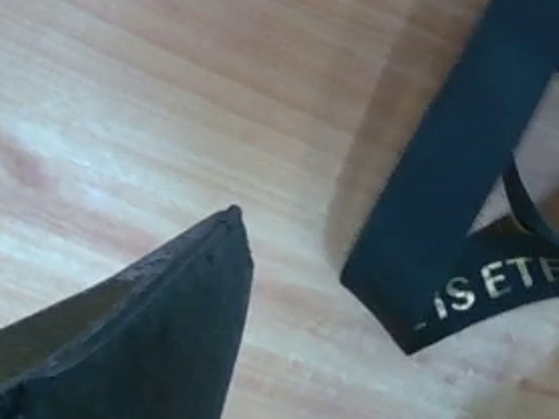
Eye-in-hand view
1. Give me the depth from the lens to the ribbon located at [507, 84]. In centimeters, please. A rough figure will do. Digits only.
22
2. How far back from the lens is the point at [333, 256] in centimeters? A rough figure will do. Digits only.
24
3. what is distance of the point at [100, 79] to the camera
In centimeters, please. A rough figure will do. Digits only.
23
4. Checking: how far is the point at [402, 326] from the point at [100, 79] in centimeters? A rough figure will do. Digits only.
10
